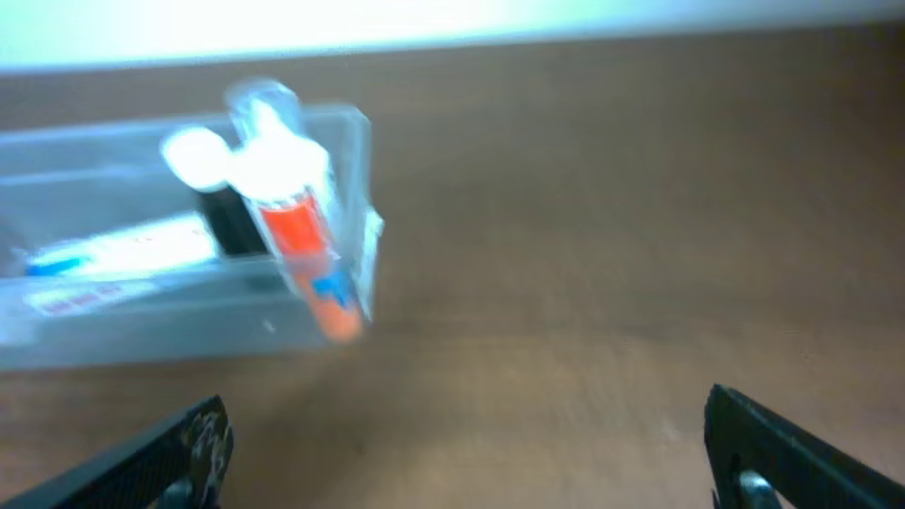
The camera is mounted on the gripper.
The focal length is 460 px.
Q: How far to go forward till I'm level with the container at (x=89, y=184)?
A. 24.9 cm
B. 6.0 cm
C. 15.5 cm
D. 9.7 cm
A: A
Q: How far apart sideways are the gripper tips and the container, and in what direction?
A. 26.4 cm left
B. 26.4 cm right
A: A
